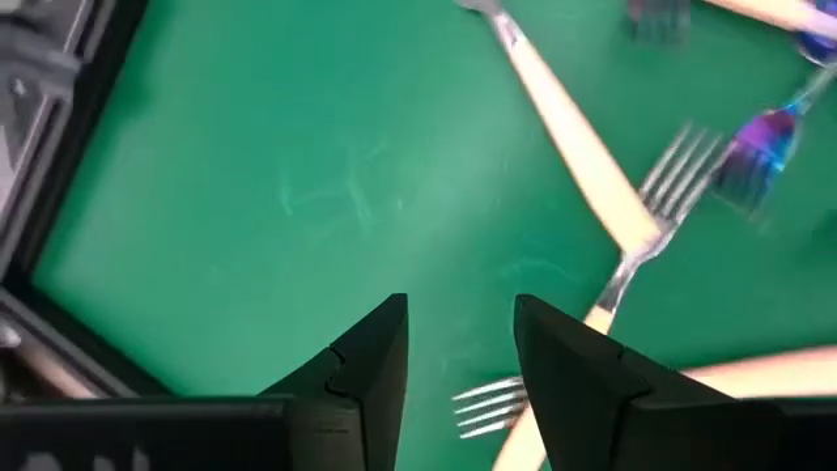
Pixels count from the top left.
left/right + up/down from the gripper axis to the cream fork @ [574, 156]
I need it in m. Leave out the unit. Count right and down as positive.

(0.063, -0.023)

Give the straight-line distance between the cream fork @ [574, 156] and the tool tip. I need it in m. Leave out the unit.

0.130

